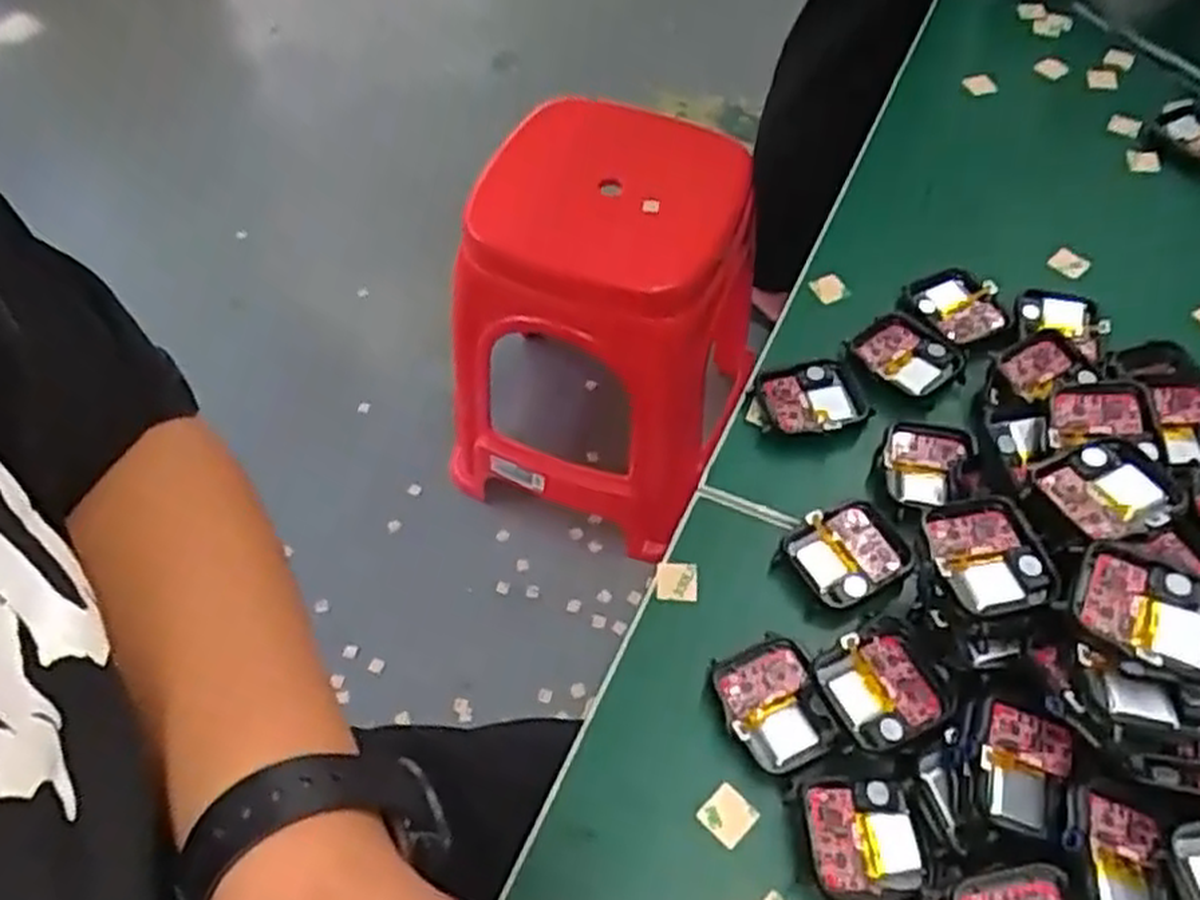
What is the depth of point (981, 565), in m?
0.30
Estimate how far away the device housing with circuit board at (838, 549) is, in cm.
34.4
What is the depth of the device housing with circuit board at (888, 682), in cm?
30.6
